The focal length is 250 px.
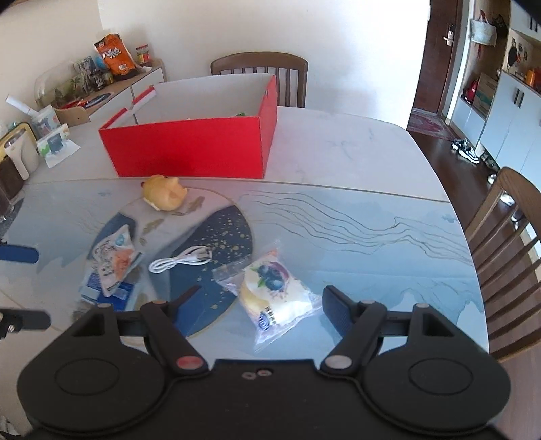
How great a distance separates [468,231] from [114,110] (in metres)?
1.234

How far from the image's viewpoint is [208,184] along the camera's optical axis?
35.5 cm

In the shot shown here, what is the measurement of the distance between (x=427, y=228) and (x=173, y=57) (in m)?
1.215

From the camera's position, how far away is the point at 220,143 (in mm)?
313

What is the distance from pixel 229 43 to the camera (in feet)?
2.806

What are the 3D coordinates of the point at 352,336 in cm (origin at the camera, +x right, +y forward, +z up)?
(2.6, 6.5, -3.1)

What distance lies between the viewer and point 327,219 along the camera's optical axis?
305 millimetres

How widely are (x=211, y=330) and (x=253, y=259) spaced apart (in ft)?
0.292

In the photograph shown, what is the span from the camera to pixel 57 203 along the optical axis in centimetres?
35.5

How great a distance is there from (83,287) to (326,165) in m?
0.382

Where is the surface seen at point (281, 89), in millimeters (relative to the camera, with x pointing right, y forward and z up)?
(74, 985, 619)

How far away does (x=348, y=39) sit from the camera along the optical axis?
76.2 centimetres

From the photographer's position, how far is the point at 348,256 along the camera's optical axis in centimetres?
27.0

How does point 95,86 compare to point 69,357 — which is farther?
point 95,86

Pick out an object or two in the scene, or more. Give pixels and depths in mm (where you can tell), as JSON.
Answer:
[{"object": "red box", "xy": [189, 149], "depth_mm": 325}, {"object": "white snack packet", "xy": [113, 262], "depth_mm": 249}, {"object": "yellow plush toy", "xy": [165, 195], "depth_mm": 294}, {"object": "wrapped blueberry bun", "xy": [276, 293], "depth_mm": 199}, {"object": "white cable", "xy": [181, 259]}, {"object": "sideboard", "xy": [101, 91], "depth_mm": 771}]

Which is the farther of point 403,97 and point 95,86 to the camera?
point 403,97

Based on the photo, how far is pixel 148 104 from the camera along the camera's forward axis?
424 millimetres
